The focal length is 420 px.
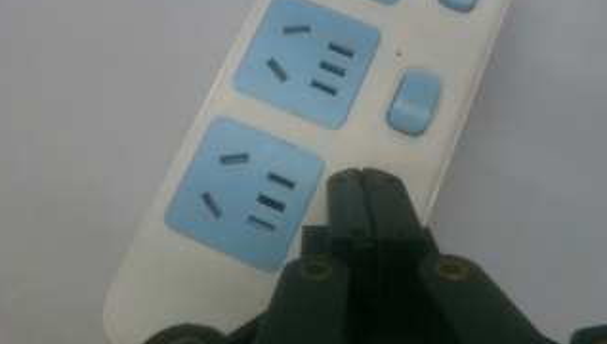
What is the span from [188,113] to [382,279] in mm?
103

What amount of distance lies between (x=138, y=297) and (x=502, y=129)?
0.434 ft

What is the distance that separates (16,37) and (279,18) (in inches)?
4.11

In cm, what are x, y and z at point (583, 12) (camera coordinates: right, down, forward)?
(11.0, -6.3, 15.8)

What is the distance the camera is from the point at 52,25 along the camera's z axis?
15.9cm

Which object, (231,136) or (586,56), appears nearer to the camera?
(231,136)

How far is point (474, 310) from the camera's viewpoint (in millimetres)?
60

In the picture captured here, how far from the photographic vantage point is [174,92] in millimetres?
153

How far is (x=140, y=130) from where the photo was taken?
15.1 cm

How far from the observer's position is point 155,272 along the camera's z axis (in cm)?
11.0

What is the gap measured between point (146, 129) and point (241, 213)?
6.2 cm

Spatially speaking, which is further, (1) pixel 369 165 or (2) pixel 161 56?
(2) pixel 161 56

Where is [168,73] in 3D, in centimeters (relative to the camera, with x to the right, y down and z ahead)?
(-4.9, -3.6, 15.5)

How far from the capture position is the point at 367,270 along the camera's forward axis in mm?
75

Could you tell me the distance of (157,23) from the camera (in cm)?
15.8

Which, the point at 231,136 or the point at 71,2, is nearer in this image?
the point at 231,136

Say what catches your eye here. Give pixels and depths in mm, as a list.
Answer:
- strip [235, 262]: 108 mm

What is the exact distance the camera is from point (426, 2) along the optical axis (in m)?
0.118
